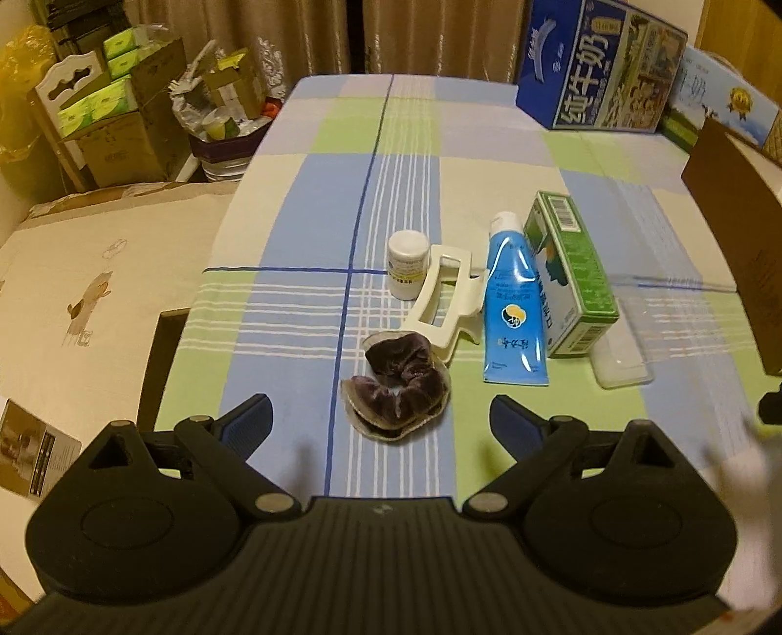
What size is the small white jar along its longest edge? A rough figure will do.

It measures roughly 50 mm.

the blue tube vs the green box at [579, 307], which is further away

The blue tube is the farther one.

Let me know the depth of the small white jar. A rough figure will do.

Approximately 238 mm.

